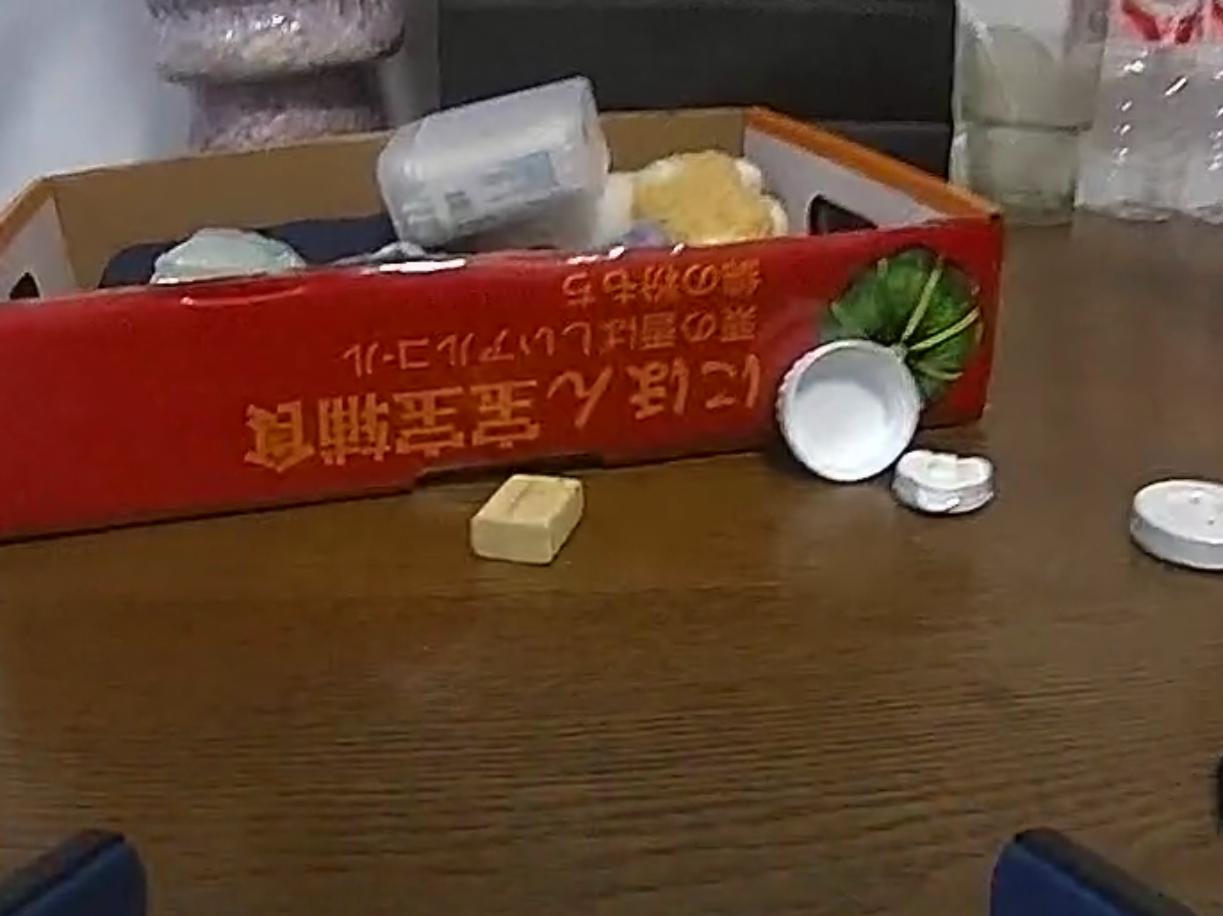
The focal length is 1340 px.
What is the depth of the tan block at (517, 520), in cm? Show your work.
Actual size ~ 3.0 cm
Edge pixels: (469, 520), (580, 520)
Size in pixels = 580 - 469 = 111 px
Depth = focal length * actual size / size in pixels = 1340 * 3.0 / 111 = 36.2 cm
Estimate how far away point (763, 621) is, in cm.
32.0
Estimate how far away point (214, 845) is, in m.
0.248
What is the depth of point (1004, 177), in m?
0.689
